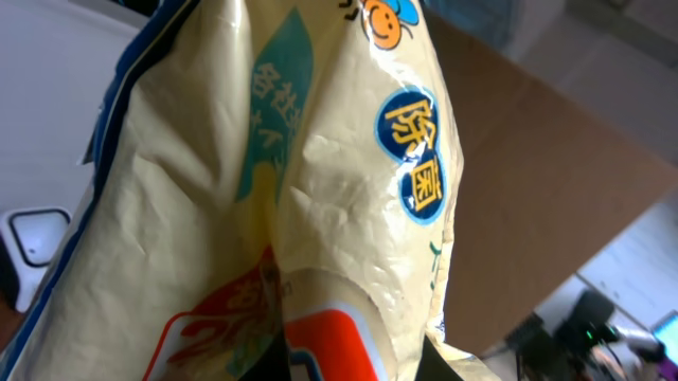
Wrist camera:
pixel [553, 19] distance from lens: 115.2 inches
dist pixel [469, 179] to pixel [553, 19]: 111.9 inches
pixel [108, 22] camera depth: 17.6 inches
